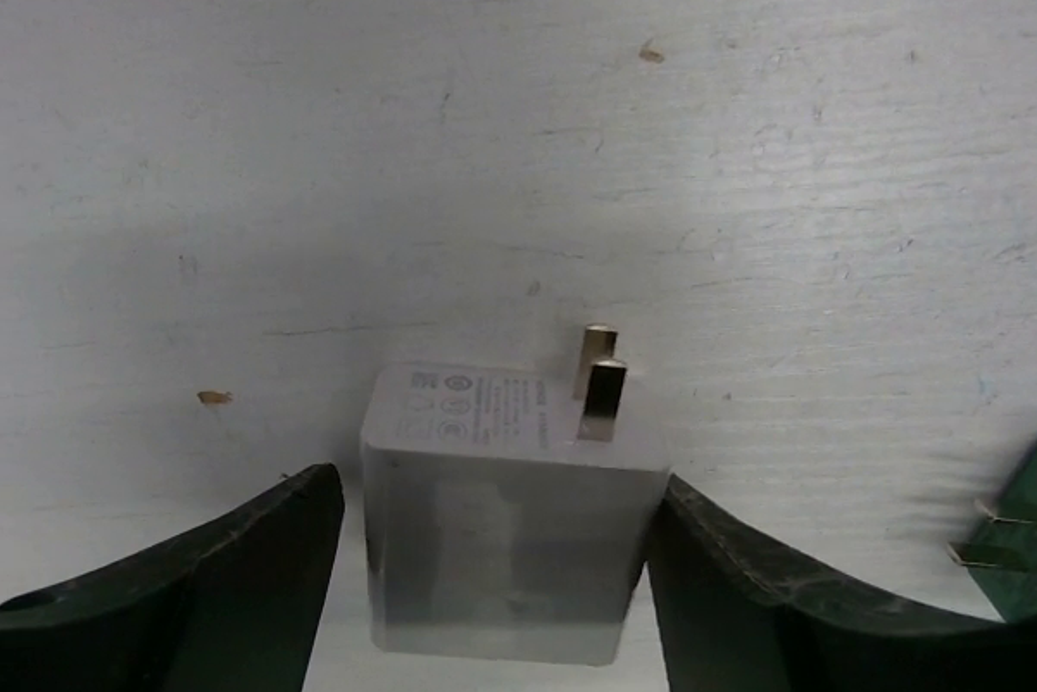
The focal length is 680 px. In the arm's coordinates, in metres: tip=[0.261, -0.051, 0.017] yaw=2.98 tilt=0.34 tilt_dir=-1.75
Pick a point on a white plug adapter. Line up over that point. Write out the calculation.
White plug adapter: at (508, 523)
Spot straight below the gripper: (487, 484)
Offset right in the picture: about 0.005 m
Offset up in the picture: about 0.013 m, ignoring height (the point only appears below the landing spot because of the viewpoint)
Picture right, in the arm's axes = (cos(yaw), sin(yaw)) = (cos(2.98), sin(2.98)) = (-0.987, 0.161)
Picture up, in the arm's axes = (-sin(yaw), cos(yaw)) = (-0.161, -0.987)
Move = offset right * picture right + offset up * picture up = 0.005 * (-0.987, 0.161) + 0.013 * (-0.161, -0.987) = (-0.007, -0.012) m
New position = tip + move = (0.261, -0.051) + (-0.007, -0.012) = (0.254, -0.063) m
Distance to move = sqrt((-0.007)^2 + (-0.012)^2) = 0.014 m
Lined up to begin with (within 0.02 m)? 0.014 < 0.02, so yes
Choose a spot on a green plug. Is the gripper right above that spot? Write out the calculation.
Green plug: at (1029, 532)
Spot straight below the gripper: (487, 484)
Offset right in the picture: about 0.117 m
Offset up in the picture: about -0.006 m
Picture right, in the arm's axes = (cos(yaw), sin(yaw)) = (cos(2.98), sin(2.98)) = (-0.987, 0.161)
Picture up, in the arm's axes = (-sin(yaw), cos(yaw)) = (-0.161, -0.987)
Move = offset right * picture right + offset up * picture up = 0.117 * (-0.987, 0.161) + (-0.006) * (-0.161, -0.987) = (-0.115, 0.025) m
New position = tip + move = (0.261, -0.051) + (-0.115, 0.025) = (0.146, -0.026) m
Distance to move = sqrt((-0.115)^2 + 0.025^2) = 0.118 m
Lined up (within 0.02 m)? 0.118 >= 0.02, so no
